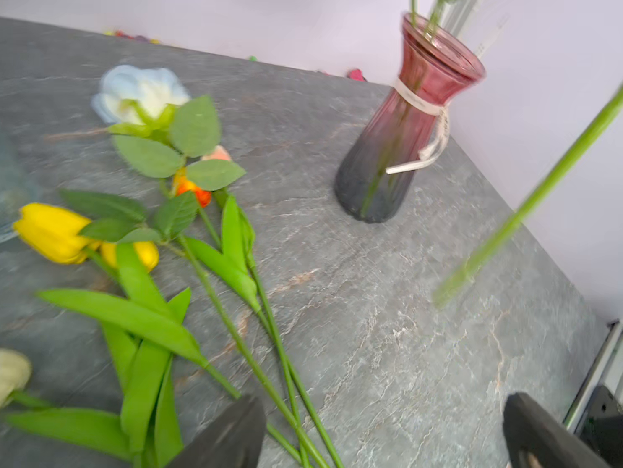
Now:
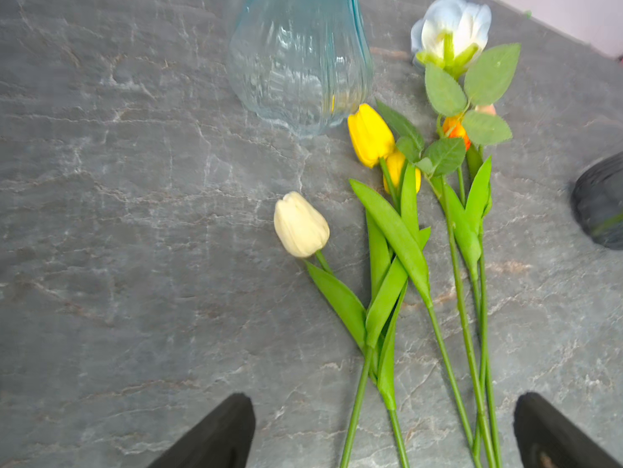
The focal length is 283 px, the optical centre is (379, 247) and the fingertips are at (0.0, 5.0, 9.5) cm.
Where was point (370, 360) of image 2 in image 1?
[142, 465]
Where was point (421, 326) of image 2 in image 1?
[212, 388]
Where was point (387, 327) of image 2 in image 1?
[154, 418]
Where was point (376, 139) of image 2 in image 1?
[61, 234]
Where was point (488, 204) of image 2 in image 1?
[251, 238]
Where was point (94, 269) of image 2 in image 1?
out of view
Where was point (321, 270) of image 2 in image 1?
[34, 412]
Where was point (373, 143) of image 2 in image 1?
[60, 240]
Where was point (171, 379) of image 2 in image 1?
out of view
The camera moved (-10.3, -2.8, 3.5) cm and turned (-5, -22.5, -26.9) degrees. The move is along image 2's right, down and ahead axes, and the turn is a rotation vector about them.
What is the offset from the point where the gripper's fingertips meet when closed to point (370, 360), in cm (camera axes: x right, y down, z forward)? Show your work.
In image 1: (142, 465)
Lens distortion: small
Without the rotation = (142, 465) rotated by (5, 22.5, 26.9) degrees = (248, 312)
Shift in x = 248 − 370 = -122 px
Pixels from centre = 248 − 379 = -131 px
Depth = (focal length × move right − pixels from centre × move ahead) / shift = (283 × (-10.3) − (-131) × 3.5) / (-122) = (-2914.9 − (-458.5)) / (-122) = -2456.4 / (-122) = 20.1 cm
Right of the camera ≈ -0.6 cm
Down from the camera ≈ 7.5 cm
From the fingertips = (right, down, depth) − fingertips = (-0.6, 7.5, 20.1) − (0.0, 5.0, 9.5) = (-0.6, 2.5, 10.6) cm
Would closing now pinch that exact spot? no
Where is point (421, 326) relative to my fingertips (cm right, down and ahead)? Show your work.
In image 1: (212, 388)
Lens distortion: small
Without the rotation = (212, 388) rotated by (5, 22.5, 26.9) degrees = (308, 289)
Shift in x = 308 − 421 = -113 px
Pixels from centre = 308 − 379 = -71 px
Depth = (focal length × move right − pixels from centre × move ahead) / shift = (283 × (-10.3) − (-71) × 3.5) / (-113) = (-2914.9 − (-248.5)) / (-113) = -2666.4 / (-113) = 23.6 cm
Right of the camera ≈ 3.5 cm
Down from the camera ≈ 6.1 cm
From the fingertips = (right, down, depth) − fingertips = (3.5, 6.1, 23.6) − (0.0, 5.0, 9.5) = (3.5, 1.1, 14.1) cm
Would closing now pinch that exact spot? no
